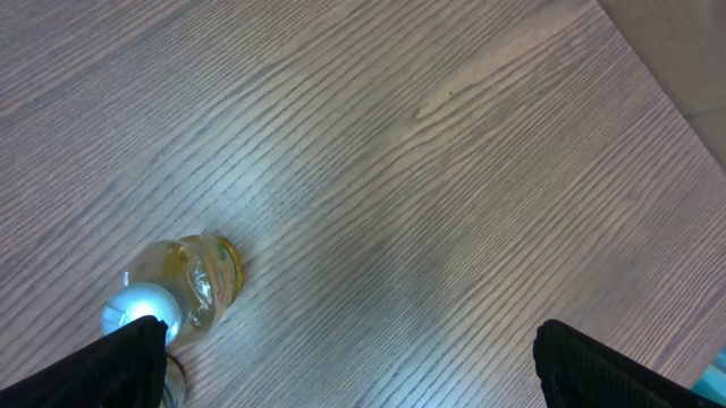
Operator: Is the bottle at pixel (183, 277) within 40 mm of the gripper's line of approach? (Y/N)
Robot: N.
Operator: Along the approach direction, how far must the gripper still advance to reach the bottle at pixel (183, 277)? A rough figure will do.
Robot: 83 mm.
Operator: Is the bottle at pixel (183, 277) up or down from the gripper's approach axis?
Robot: Down.
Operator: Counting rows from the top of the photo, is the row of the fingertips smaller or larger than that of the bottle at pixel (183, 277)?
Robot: Larger.
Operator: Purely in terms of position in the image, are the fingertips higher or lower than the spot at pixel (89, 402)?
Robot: Higher.
